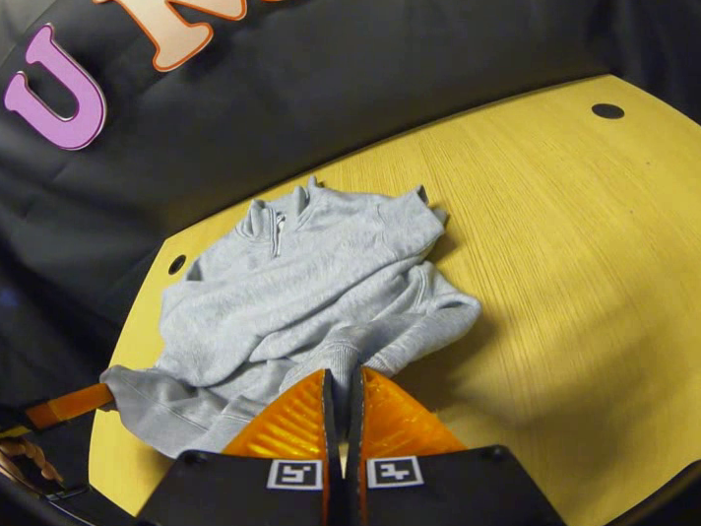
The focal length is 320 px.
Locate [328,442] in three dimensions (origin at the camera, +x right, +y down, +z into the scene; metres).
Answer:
(-0.007, 0.066, 0.087)

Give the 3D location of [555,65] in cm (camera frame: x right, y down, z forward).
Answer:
(36.0, -37.3, 35.0)

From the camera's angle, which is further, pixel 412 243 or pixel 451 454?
pixel 412 243

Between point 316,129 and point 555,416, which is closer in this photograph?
point 555,416

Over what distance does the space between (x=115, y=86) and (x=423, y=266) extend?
61.7 centimetres

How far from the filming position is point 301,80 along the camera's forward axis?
416mm

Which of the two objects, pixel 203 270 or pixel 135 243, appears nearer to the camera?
pixel 203 270

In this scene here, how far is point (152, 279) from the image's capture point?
62.2cm

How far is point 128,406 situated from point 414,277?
349mm

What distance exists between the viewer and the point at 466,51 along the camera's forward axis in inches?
14.21

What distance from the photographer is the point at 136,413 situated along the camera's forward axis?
0.250 meters

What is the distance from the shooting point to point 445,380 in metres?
0.231

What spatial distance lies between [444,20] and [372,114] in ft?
0.735

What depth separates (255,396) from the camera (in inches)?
10.64

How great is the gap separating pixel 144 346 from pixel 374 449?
1.811 ft

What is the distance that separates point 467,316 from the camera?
0.662ft

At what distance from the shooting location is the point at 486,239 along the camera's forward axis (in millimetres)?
298

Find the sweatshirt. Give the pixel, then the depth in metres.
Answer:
(302, 293), 0.312 metres
